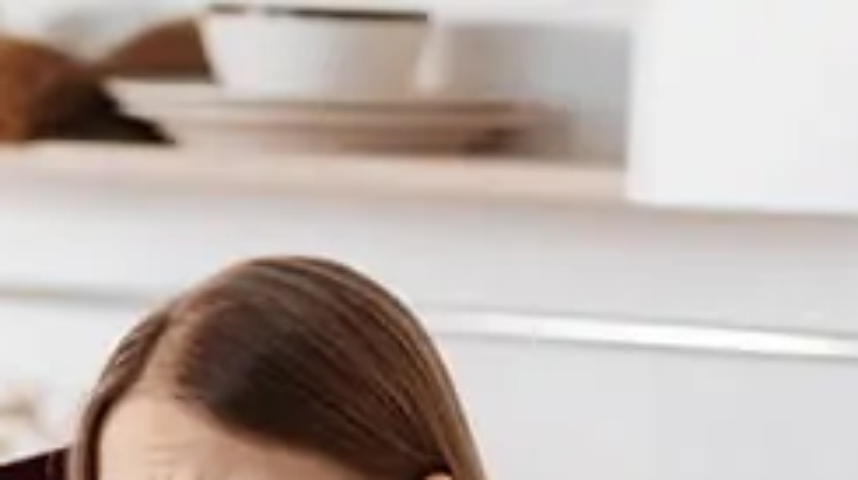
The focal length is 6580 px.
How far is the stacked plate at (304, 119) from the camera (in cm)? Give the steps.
Edges: (110, 94), (544, 122)
True size ≈ 27.9 cm
Size in pixels = √((544 − 110)² + (122 − 94)²) = 435 px
Distance from the camera = focal length × true size / size in pixels = 6580 × 27.9 / 435 = 422.0 cm
